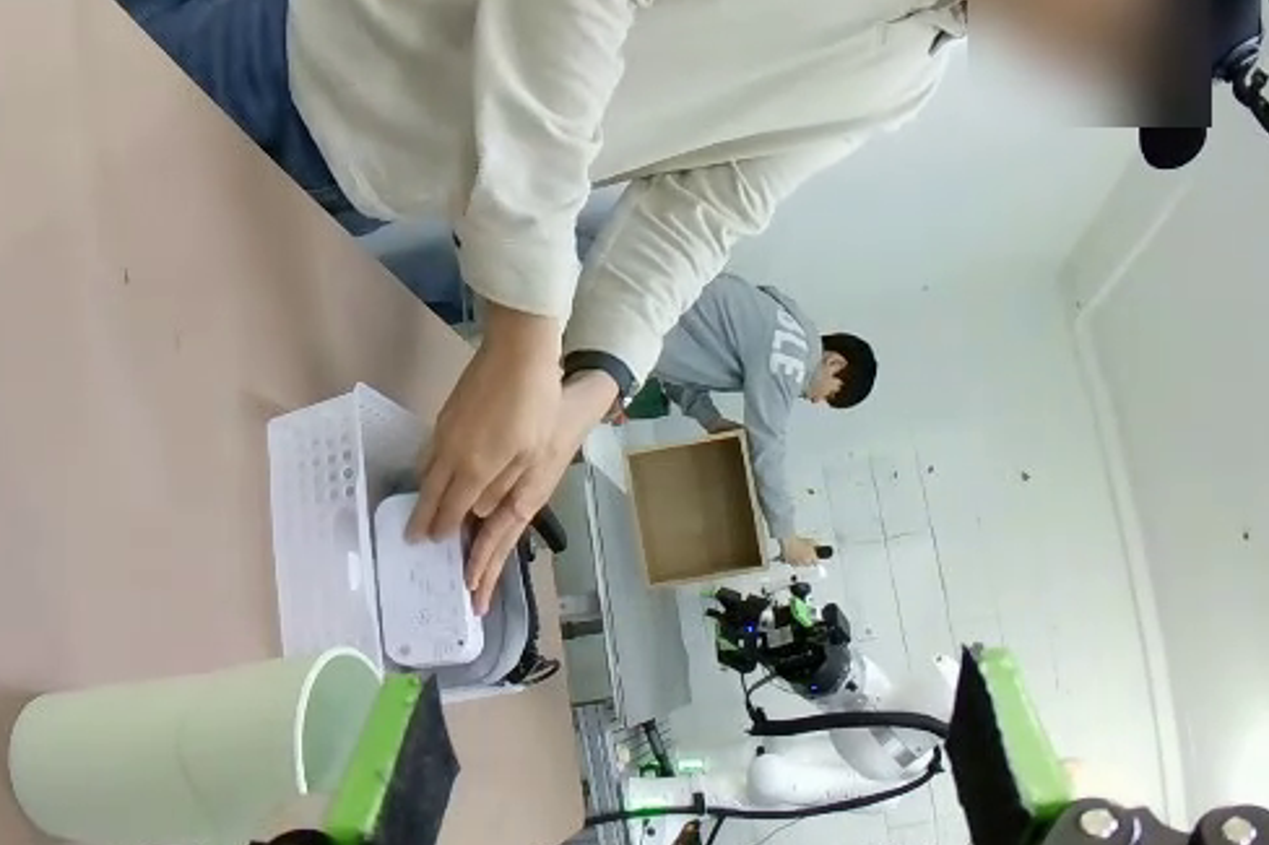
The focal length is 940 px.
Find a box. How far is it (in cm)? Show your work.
Pixel: (690, 487)
Opposite edges: (685, 446), (709, 579)
Span in the image = √((709 - 685)² + (579 - 446)²) = 135 px
Physical span ≈ 34.4 cm
Distance = focal length × physical span / span in the image = 940 × 34.4 / 135 = 239.5 cm
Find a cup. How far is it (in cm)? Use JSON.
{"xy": [175, 760], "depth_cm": 29.4}
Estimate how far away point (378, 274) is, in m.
0.838
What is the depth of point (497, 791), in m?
0.856
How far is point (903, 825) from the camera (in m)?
2.979
